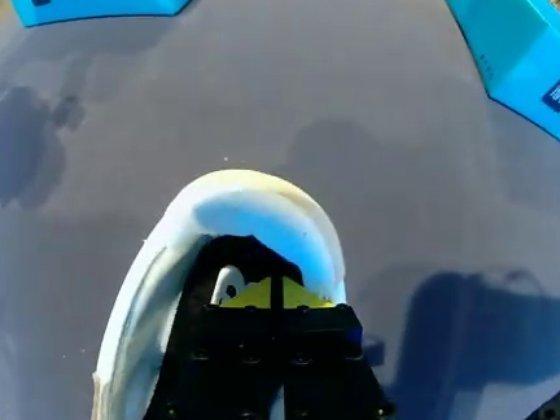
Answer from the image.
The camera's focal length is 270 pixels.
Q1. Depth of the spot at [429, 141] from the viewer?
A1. 9 inches

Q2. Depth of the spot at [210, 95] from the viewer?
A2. 8 inches

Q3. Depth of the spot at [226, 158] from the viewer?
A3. 8 inches

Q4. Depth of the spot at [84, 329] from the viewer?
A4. 6 inches

